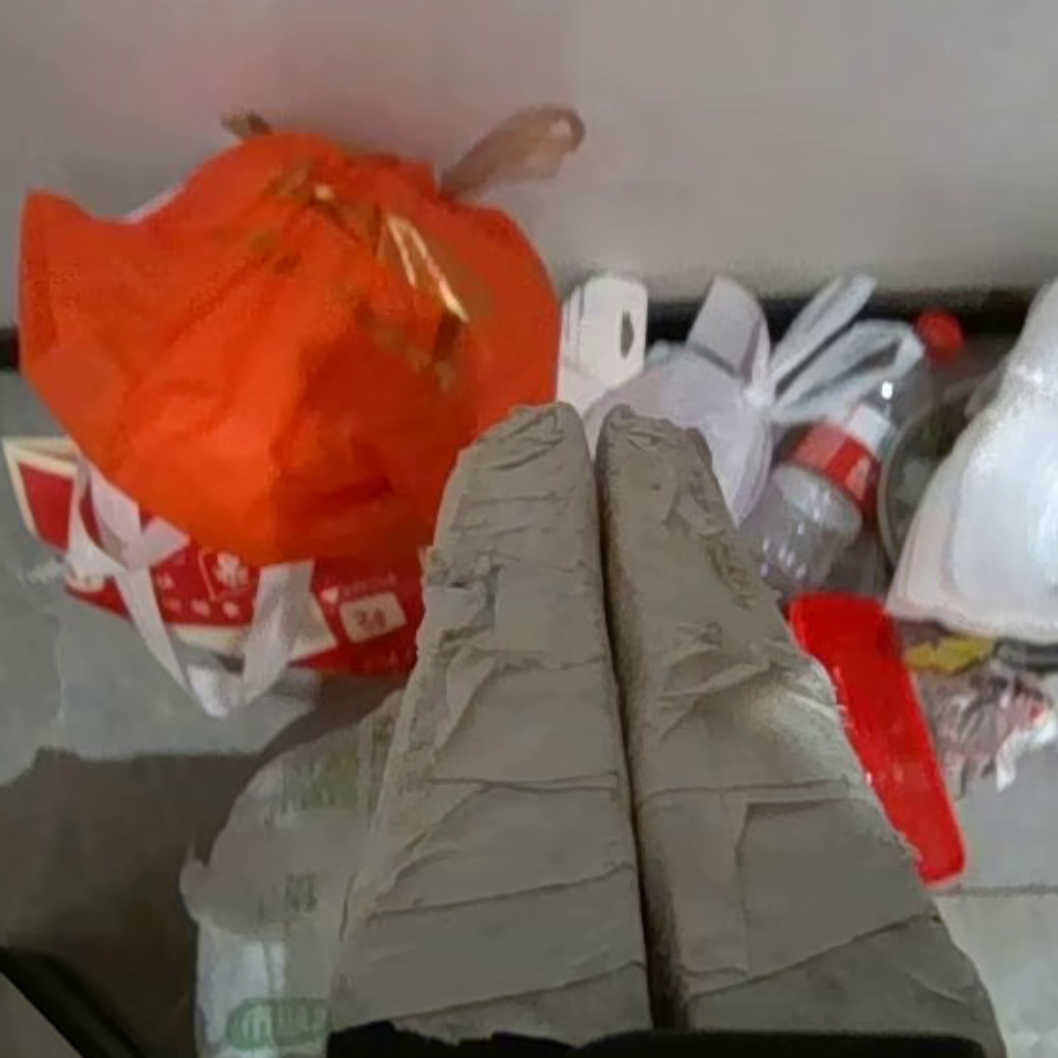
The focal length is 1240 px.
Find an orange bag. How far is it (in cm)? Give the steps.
Location: (287, 331)
Opposite edges: (22, 348), (556, 331)
Size in pixels = √((556 − 22)² + (348 − 331)²) = 534 px
Actual size ≈ 23.7 cm
Distance from the camera = focal length × actual size ÷ size in pixels = 1240 × 23.7 ÷ 534 = 55.0 cm
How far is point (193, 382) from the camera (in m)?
0.513
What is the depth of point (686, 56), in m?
0.571
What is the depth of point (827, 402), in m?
0.742
